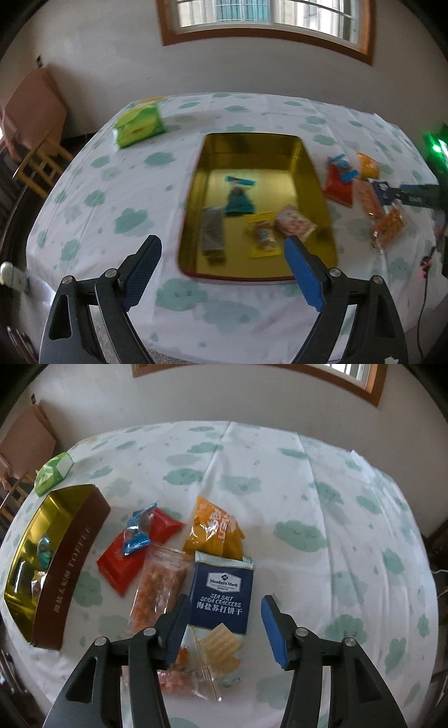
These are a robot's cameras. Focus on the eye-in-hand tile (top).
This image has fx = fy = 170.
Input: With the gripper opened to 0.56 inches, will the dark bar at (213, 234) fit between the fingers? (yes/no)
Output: No
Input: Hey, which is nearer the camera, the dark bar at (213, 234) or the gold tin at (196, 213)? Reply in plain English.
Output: Looks like the dark bar.
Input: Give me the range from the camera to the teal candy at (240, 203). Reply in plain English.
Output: 9.6 inches.
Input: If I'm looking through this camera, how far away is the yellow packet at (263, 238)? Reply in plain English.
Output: Maybe 8.1 inches.
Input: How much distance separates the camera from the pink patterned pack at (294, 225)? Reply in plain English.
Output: 8.0 inches, roughly.
